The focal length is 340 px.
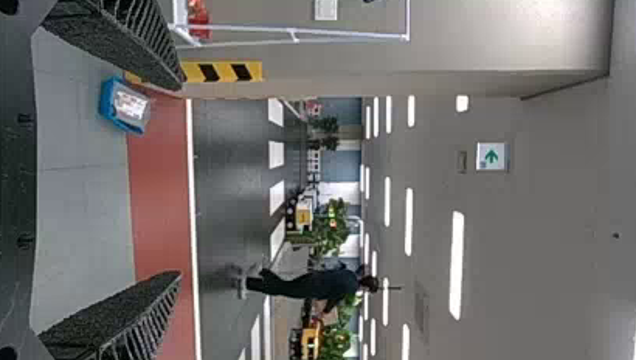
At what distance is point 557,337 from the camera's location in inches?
86.95

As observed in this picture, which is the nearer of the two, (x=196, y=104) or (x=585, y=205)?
(x=585, y=205)

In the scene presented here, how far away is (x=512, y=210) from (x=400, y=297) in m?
4.746

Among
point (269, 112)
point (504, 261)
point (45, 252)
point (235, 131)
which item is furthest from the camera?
point (269, 112)

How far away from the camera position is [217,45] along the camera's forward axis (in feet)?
5.893

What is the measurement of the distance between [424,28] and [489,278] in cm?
245.6

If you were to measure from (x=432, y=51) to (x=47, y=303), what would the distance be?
7.177 feet

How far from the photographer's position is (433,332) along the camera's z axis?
484.0 centimetres

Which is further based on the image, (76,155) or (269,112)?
(269,112)

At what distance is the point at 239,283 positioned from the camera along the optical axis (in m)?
4.455

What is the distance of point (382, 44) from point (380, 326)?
9.173 metres

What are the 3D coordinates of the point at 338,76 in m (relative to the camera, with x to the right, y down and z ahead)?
(0.121, -0.597, 1.940)

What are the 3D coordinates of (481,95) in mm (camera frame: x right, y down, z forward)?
(1244, -644, 2540)

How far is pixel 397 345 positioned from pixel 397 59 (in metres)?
7.051

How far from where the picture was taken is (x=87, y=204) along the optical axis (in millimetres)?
1635

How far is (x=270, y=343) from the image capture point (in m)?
6.485

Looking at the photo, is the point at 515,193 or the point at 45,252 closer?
the point at 45,252

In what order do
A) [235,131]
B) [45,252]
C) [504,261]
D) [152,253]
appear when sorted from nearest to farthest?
1. [45,252]
2. [152,253]
3. [504,261]
4. [235,131]

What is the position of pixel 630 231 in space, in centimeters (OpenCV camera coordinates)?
(157.3, 26.2, 167.3)

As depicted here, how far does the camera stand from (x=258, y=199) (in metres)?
5.633

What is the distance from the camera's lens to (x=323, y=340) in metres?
10.371

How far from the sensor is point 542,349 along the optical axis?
93.17 inches

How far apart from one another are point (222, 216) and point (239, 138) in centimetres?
117.7
